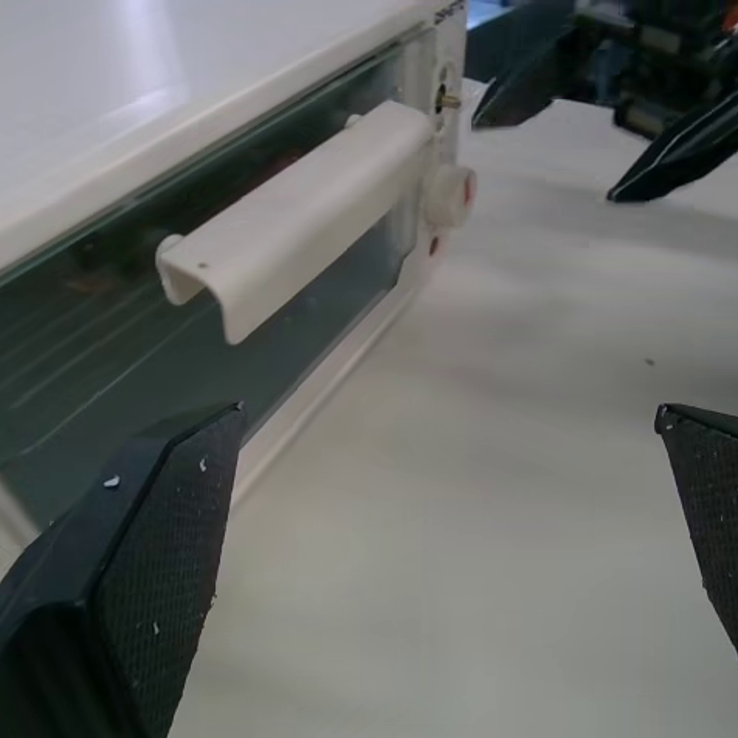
1. 2.4 cm wide hole, the handle seen at (261,251) pass or not
Yes or no?
No.
2. If I'm looking through this camera, how far away is the handle seen at (261,251)? Reply in plain English.
Depth: 19 cm.
